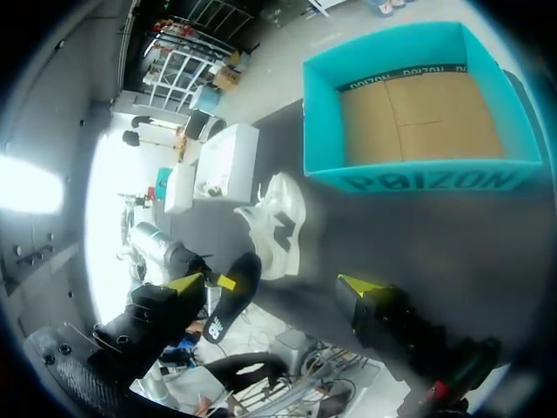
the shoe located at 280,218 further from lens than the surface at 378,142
Yes
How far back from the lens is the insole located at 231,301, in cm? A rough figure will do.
39 centimetres
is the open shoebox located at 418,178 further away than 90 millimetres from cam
Yes
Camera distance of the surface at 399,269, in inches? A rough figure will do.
11 inches
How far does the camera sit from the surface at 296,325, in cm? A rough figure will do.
46 centimetres
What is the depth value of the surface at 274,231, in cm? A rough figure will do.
44 centimetres
